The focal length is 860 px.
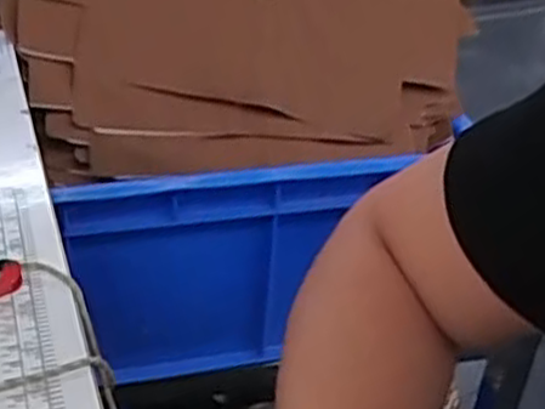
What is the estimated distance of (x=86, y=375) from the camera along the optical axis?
376 mm

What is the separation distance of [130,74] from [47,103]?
0.212 feet

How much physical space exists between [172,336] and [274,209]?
0.472 feet

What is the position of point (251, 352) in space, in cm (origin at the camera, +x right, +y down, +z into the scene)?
(-1.8, 12.4, 73.2)

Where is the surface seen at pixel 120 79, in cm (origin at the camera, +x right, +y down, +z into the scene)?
(-11.3, -9.3, 63.8)

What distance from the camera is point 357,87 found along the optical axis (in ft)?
2.35

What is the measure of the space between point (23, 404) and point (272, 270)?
347 mm

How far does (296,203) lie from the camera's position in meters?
0.65

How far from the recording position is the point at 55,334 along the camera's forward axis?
39.4 cm

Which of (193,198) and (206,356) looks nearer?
(193,198)

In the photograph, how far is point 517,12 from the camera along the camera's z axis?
251.5 centimetres

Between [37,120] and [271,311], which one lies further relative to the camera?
[271,311]

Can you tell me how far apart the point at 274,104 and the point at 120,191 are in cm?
15.3

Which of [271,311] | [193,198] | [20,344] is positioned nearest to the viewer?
[20,344]

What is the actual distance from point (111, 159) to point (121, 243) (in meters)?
0.07

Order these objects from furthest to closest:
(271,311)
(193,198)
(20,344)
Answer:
(271,311) → (193,198) → (20,344)

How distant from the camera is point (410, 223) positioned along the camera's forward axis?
412 mm

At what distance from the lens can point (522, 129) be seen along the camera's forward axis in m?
0.39

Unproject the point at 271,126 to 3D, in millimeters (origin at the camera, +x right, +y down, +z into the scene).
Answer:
(-1, -61, 675)

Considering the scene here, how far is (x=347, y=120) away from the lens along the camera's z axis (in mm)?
723

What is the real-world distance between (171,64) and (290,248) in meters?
0.17

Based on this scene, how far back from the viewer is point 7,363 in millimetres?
375
